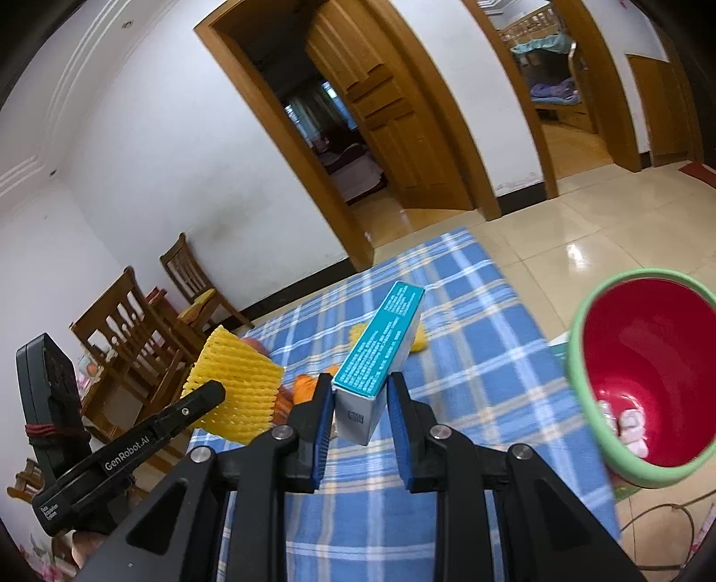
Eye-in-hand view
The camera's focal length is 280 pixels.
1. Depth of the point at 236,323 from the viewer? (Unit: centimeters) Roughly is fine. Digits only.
222
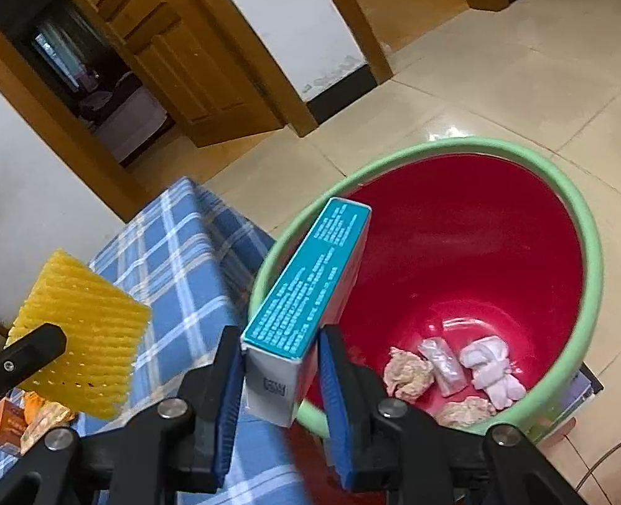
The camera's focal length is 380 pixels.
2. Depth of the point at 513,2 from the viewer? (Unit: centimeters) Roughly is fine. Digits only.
158
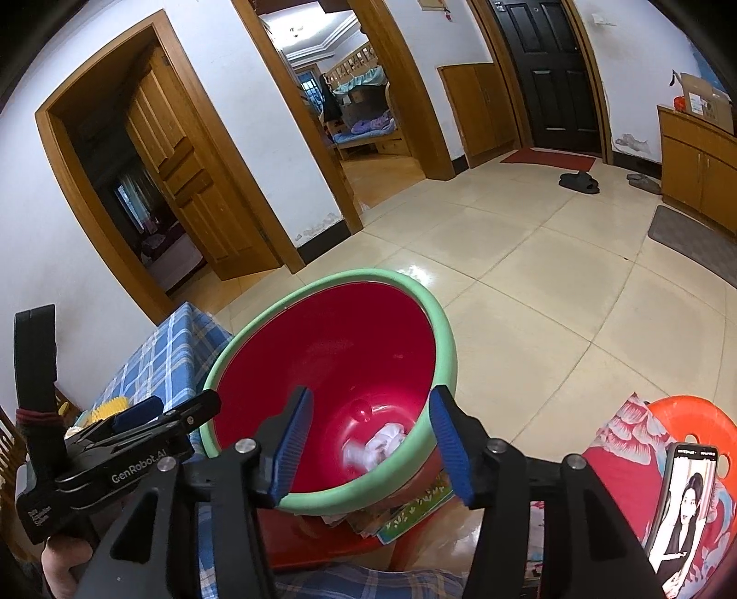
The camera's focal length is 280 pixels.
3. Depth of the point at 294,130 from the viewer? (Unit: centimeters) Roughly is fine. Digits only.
128
